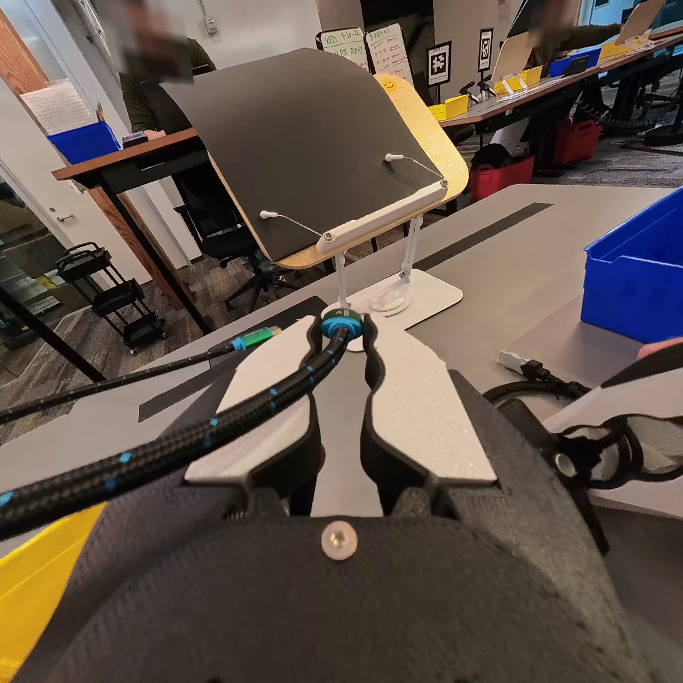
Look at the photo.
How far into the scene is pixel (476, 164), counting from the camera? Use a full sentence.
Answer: From the viewpoint of this photo, pixel (476, 164) is 263.2 cm away.
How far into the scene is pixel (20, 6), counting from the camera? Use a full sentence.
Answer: From the viewpoint of this photo, pixel (20, 6) is 230.9 cm away.
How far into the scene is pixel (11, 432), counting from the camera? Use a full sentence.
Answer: From the viewpoint of this photo, pixel (11, 432) is 182.4 cm away.
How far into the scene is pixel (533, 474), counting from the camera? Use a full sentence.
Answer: From the viewpoint of this photo, pixel (533, 474) is 6.3 cm away.
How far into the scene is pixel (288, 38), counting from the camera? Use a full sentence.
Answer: From the viewpoint of this photo, pixel (288, 38) is 357.5 cm away.
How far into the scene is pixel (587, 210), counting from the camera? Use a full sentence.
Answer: From the viewpoint of this photo, pixel (587, 210) is 60.0 cm away.
